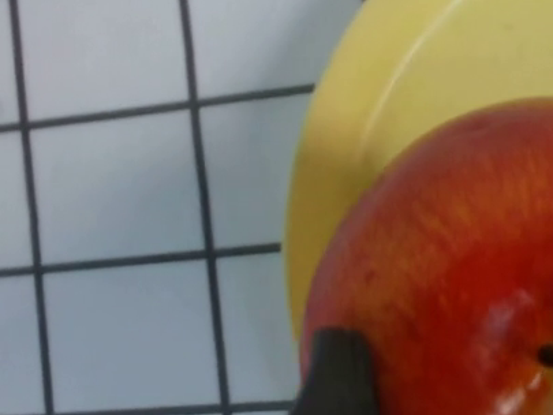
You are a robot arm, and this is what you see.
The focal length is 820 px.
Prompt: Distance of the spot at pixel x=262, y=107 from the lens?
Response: 213 millimeters

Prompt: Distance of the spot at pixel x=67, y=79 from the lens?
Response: 228 millimeters

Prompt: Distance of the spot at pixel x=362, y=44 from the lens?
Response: 192 millimeters

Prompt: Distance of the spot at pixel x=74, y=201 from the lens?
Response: 224 millimeters

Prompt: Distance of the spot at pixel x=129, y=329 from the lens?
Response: 217 millimeters

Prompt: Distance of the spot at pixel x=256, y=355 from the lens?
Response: 207 millimeters

